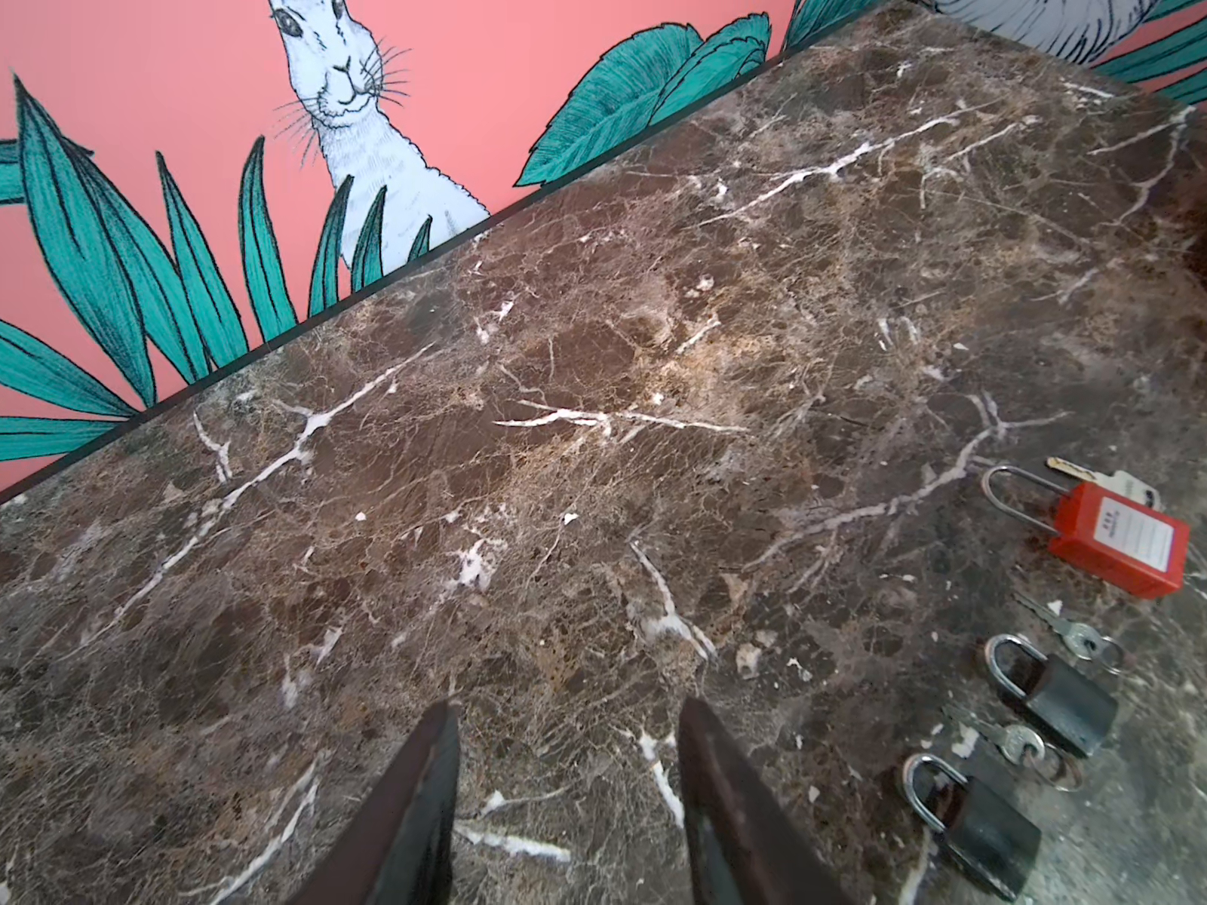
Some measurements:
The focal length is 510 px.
I'd like to know the distance between the key at 1123,482 and the small black lock at 1063,699. In m, please. Roughly is fine. Leave out the unit.
0.14
To pick up the small black lock at 1063,699, how wide is it across in m? Roughly is fine. Leave out the unit.
0.03
Please report the distance between the lens and the red padlock. In m, please. Roughly is fine. Leave out the unit.
0.26
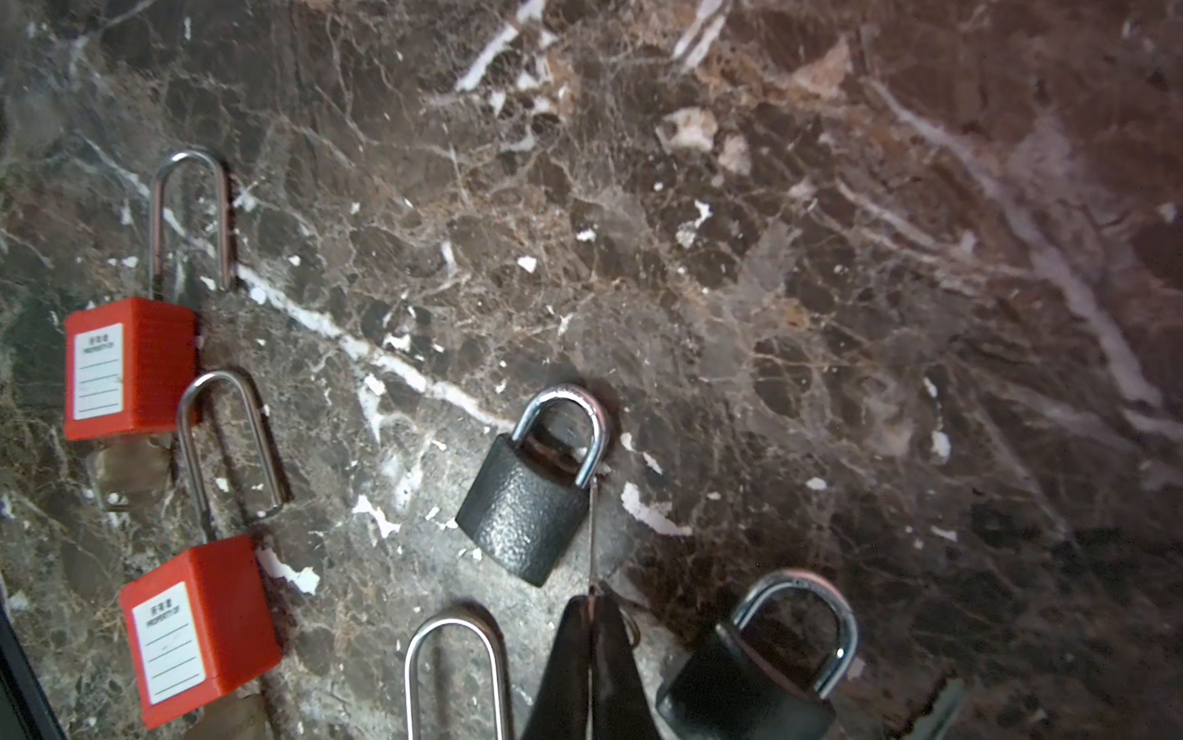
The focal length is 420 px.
I'd like to know the distance between the red padlock at 195,607 and the black padlock at 524,512. In m, please. Roughly is fine. Leave out the unit.
0.12
To pick up the black padlock at 524,512, how wide is it across in m? Roughly is fine. Leave out the unit.
0.03
Please report the distance between the lens and the red padlock at 195,607. In m, please. Roughly is fine. Leave out the unit.
0.14
